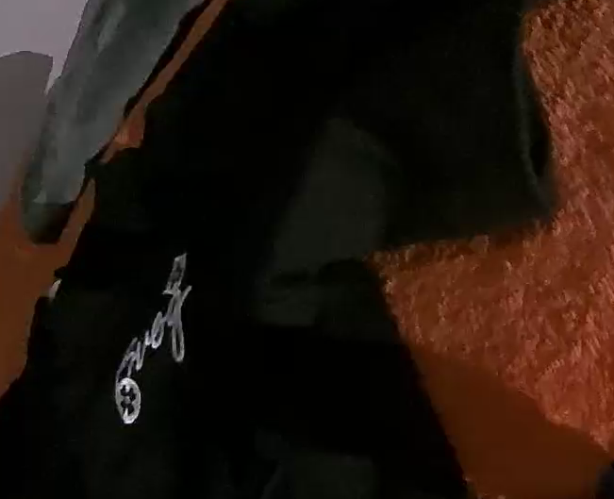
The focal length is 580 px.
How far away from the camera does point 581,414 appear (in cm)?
11.2

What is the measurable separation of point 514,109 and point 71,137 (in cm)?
49.7

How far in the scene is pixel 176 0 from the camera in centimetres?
44.1

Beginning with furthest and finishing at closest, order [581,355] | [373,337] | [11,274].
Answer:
[11,274] → [373,337] → [581,355]

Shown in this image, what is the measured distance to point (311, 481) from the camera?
0.164 metres

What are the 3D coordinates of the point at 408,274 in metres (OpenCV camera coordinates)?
(0.030, 0.007, 0.168)

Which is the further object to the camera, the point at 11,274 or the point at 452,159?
the point at 11,274

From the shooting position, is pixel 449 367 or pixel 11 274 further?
pixel 11 274

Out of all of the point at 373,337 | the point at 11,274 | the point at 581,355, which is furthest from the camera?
the point at 11,274

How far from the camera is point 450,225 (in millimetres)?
150

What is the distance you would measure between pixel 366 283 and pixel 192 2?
351mm

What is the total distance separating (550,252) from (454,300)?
1.20 inches

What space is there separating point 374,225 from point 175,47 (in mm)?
367

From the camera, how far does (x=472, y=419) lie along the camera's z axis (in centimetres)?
13.5

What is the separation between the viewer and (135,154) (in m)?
0.386

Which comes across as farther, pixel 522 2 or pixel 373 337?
pixel 373 337

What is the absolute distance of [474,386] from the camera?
0.451 ft

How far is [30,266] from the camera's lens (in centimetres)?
63.4

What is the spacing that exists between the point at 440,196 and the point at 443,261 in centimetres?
2.2

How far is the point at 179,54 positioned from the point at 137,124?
6.4 cm

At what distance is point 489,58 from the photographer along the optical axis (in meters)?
0.121

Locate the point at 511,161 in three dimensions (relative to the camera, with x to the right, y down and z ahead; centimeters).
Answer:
(4.5, -2.0, 12.3)

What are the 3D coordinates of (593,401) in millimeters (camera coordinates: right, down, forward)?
(61, 32, 110)
